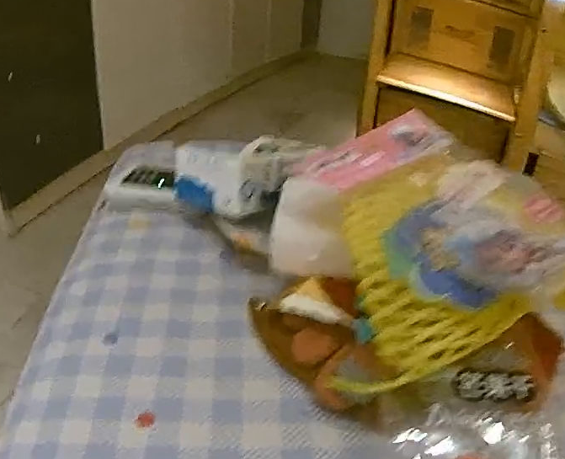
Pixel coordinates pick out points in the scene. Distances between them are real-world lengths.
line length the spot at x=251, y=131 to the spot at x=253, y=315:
146.5 cm.
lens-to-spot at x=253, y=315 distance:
30.9 cm.
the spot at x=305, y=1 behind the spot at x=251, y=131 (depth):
76.8 cm.
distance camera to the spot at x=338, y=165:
27.1 cm.
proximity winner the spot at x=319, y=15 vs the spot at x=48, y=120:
The spot at x=48, y=120.
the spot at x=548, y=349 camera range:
24.6 cm.
